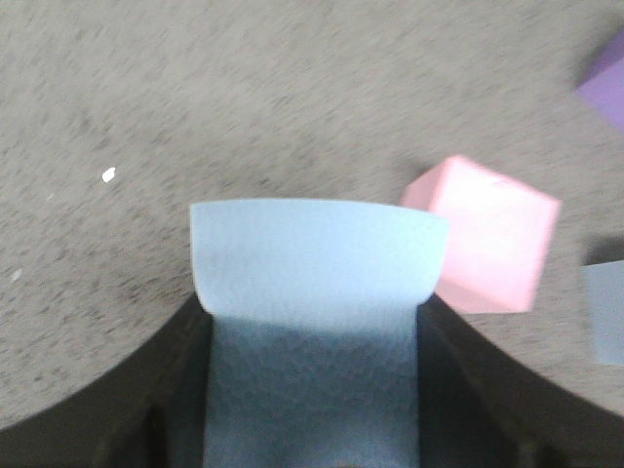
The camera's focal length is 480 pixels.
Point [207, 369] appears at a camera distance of 9.8 centimetres.
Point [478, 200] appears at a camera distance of 22.2 centimetres.
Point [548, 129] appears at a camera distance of 32.0 centimetres.
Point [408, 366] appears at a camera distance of 10.1 centimetres.
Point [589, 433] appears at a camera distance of 6.3 centimetres.
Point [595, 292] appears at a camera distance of 31.1 centimetres.
